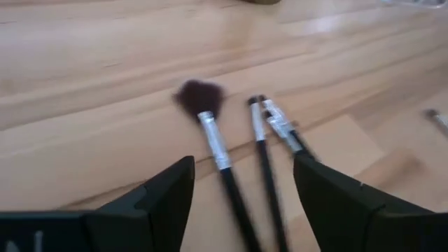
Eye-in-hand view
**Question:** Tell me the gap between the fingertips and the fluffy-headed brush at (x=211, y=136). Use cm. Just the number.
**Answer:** 5.3

